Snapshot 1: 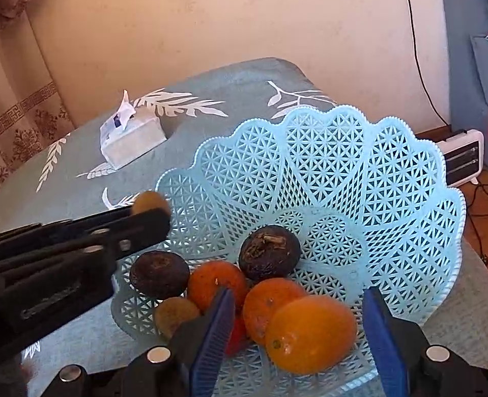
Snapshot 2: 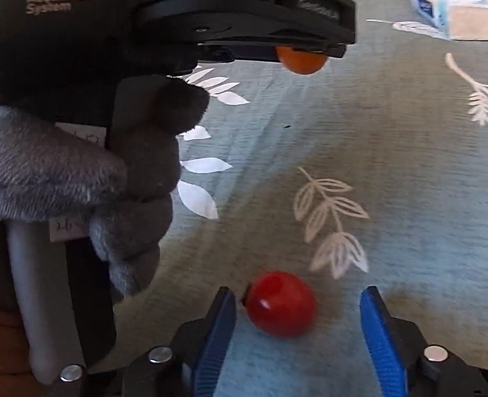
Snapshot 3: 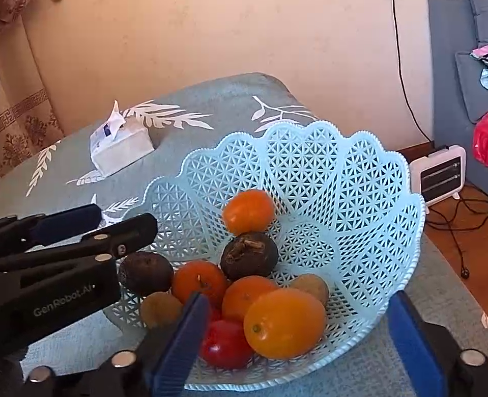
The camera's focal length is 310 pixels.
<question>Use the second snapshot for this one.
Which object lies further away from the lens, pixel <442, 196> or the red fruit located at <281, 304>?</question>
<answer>Of pixel <442, 196> and the red fruit located at <281, 304>, the more distant from the viewpoint is pixel <442, 196>.</answer>
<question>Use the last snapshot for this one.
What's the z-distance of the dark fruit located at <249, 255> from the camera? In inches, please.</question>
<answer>The camera sees the dark fruit located at <249, 255> at a depth of 8.1 inches.</answer>
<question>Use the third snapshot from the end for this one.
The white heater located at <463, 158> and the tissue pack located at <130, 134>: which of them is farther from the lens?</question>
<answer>Between the white heater located at <463, 158> and the tissue pack located at <130, 134>, the object deeper in the scene is the white heater.</answer>
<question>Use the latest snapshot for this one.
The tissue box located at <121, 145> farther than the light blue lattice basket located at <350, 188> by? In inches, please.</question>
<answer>The front-to-back separation from the light blue lattice basket located at <350, 188> back to the tissue box located at <121, 145> is 8.4 inches.</answer>
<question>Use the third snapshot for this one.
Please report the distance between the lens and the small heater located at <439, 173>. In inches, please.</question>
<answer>The camera's distance to the small heater located at <439, 173> comes out to 44.7 inches.</answer>
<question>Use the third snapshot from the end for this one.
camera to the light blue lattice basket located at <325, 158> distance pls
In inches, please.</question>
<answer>The light blue lattice basket located at <325, 158> has a depth from the camera of 9.4 inches.</answer>
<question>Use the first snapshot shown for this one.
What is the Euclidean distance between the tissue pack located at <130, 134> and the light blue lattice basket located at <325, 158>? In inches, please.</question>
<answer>A straight line from the tissue pack located at <130, 134> to the light blue lattice basket located at <325, 158> would be 11.7 inches long.</answer>
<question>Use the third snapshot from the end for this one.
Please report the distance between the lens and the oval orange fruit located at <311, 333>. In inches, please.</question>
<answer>From the look of it, the oval orange fruit located at <311, 333> is 4.5 inches from the camera.</answer>
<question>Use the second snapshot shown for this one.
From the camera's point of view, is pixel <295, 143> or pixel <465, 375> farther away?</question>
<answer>Between pixel <465, 375> and pixel <295, 143>, the one lying at greater depth is pixel <295, 143>.</answer>
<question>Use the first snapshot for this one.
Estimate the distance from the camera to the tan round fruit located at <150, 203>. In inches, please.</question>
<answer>The tan round fruit located at <150, 203> appears at a camera distance of 6.7 inches.</answer>
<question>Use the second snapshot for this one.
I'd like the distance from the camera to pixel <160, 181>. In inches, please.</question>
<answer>Measured from the camera, pixel <160, 181> is 4.1 inches away.</answer>
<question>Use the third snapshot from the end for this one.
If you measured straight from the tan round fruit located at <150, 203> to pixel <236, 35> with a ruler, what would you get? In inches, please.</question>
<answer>Pixel <236, 35> lies at a distance from the tan round fruit located at <150, 203> of about 43.6 inches.</answer>
